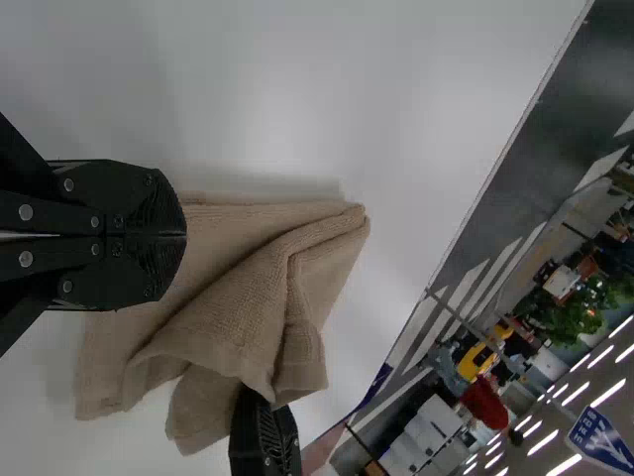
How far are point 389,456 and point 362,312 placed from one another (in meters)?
8.819

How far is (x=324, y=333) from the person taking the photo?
516 mm

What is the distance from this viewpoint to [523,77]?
1.395ft

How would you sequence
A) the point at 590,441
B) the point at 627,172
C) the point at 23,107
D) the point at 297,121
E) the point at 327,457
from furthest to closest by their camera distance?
1. the point at 627,172
2. the point at 327,457
3. the point at 590,441
4. the point at 297,121
5. the point at 23,107

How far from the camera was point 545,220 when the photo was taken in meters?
5.842

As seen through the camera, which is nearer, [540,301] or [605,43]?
[605,43]

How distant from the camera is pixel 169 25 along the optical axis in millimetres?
170

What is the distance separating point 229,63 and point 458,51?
8.29 inches

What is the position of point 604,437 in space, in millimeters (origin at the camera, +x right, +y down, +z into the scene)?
(2064, 1458, 2759)

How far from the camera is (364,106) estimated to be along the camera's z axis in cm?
28.8

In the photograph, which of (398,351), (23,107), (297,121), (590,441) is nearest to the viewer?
(23,107)

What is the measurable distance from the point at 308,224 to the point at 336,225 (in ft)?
0.100

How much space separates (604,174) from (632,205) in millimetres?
2687

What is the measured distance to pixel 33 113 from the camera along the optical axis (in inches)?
6.17

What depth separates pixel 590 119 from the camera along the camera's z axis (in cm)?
397.6

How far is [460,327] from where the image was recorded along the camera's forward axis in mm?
6884

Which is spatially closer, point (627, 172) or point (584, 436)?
point (584, 436)

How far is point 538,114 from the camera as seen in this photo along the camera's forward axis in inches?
114.05

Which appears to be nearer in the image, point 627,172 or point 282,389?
point 282,389

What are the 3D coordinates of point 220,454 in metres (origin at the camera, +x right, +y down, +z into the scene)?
(-0.132, 0.304, 0.532)

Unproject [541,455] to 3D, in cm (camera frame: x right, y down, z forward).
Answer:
(415.3, 408.9, 710.2)

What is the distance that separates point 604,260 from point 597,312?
55.29 inches

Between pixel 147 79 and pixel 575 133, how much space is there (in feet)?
15.520
